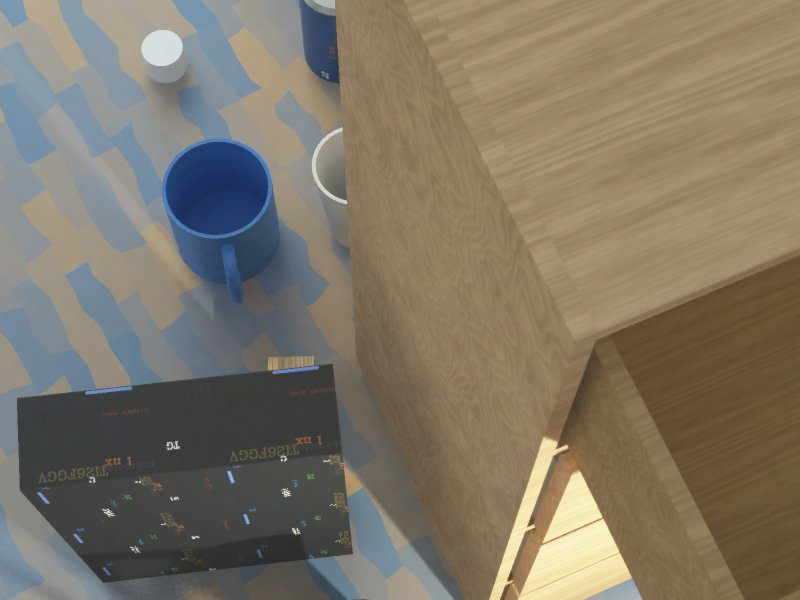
<question>I'd like the distance from the camera to the mug near [219, 205]. (Unit: inches) Round it. Digits only.</question>
<answer>53</answer>
<question>I'd like the distance from the camera to the box near [190, 472]. (Unit: inches) Round it. Digits only.</question>
<answer>38</answer>
<question>I'd like the distance from the camera to the cylinder near [164, 56]. (Unit: inches) Round it. Digits only.</question>
<answer>54</answer>
